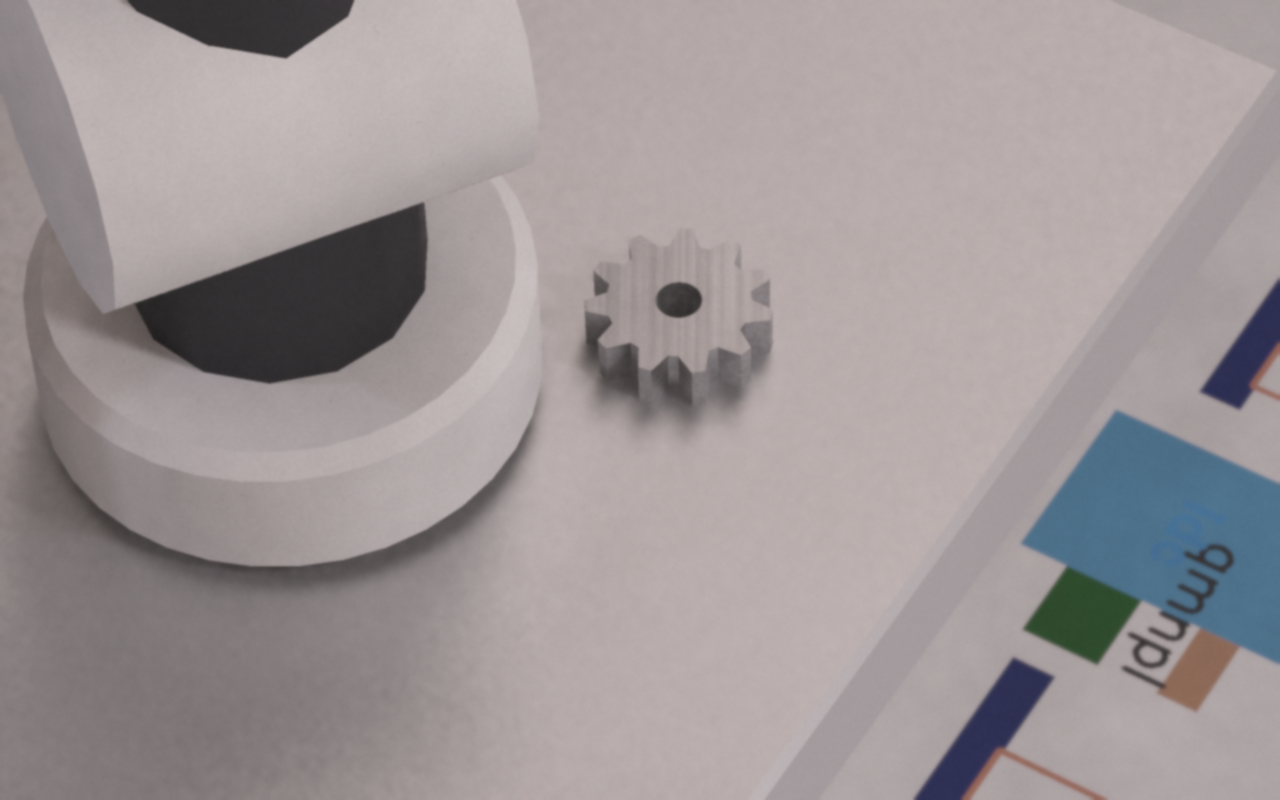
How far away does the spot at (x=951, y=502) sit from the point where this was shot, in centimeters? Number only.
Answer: 96.5
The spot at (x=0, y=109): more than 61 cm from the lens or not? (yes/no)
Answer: yes
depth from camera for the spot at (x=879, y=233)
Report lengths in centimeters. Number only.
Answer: 101.0
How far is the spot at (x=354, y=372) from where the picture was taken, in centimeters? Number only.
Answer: 94.4
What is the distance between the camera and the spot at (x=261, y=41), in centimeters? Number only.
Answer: 87.2
